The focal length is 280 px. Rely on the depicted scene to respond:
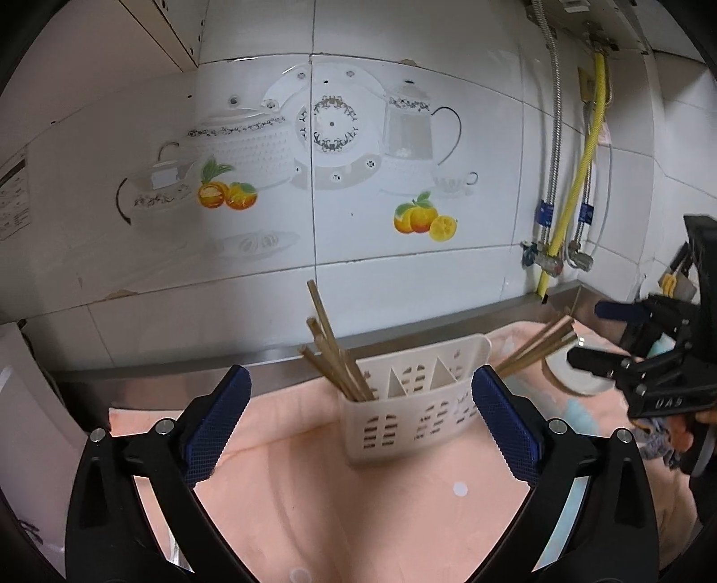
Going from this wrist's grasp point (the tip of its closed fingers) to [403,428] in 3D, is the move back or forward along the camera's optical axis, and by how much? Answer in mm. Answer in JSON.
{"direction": "forward", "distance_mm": 144}

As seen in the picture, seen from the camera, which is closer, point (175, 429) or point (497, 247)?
point (175, 429)

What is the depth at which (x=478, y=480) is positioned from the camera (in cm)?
27.1

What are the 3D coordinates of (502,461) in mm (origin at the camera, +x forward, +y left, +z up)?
(291, -194, -237)

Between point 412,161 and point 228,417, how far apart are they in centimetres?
31.6

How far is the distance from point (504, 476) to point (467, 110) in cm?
49.0

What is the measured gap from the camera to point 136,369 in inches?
10.96

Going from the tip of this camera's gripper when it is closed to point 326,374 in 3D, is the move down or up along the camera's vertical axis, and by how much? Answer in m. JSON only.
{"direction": "down", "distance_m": 0.032}

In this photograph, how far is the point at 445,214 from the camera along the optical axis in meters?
0.350

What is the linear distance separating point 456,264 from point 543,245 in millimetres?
178

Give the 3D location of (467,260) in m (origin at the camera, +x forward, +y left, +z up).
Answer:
(0.397, -0.162, 0.045)

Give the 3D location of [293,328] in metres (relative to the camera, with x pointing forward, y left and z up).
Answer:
(0.348, 0.087, -0.049)

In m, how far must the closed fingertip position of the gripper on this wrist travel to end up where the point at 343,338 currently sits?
0.249

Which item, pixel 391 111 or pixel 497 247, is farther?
pixel 497 247

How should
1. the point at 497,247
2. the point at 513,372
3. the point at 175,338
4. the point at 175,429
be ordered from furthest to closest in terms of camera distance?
the point at 497,247 → the point at 175,338 → the point at 513,372 → the point at 175,429

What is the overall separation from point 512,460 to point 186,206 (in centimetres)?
32.4

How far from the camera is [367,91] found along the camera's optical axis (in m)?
0.249

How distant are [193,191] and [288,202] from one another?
0.351ft

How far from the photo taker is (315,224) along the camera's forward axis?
301mm

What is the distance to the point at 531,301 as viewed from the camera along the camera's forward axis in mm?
471

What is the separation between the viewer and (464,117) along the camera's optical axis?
0.296m

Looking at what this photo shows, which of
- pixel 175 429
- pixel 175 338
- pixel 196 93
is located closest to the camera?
pixel 175 429

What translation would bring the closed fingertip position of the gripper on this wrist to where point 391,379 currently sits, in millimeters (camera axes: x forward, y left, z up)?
(180, -35, -70)

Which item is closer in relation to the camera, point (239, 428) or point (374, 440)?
point (374, 440)

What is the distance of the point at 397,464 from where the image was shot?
306mm

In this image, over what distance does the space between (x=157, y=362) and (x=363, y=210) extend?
34.4 centimetres

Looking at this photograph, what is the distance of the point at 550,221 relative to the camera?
0.378 metres
